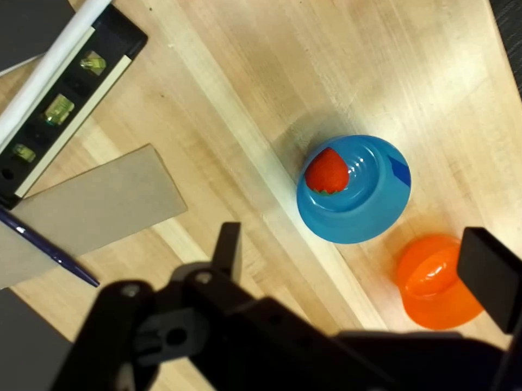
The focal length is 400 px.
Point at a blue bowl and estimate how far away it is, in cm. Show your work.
Location: (366, 220)
Edge pixels: (353, 135), (353, 243)
Span in the image = 243 - 135 = 108 px
Physical span ~ 11.6 cm
Distance from the camera = focal length * physical span / span in the image = 400 * 11.6 / 108 = 43.0 cm
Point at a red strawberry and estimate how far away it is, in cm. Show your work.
Location: (327, 170)
Edge pixels: (312, 190), (342, 160)
Span in the image = sqrt((342 - 312)**2 + (190 - 160)**2) = 42 px
Physical span ~ 4.3 cm
Distance from the camera = focal length * physical span / span in the image = 400 * 4.3 / 42 = 41.0 cm
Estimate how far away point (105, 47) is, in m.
0.362
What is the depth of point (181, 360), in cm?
52.5
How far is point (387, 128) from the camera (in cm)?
43.6
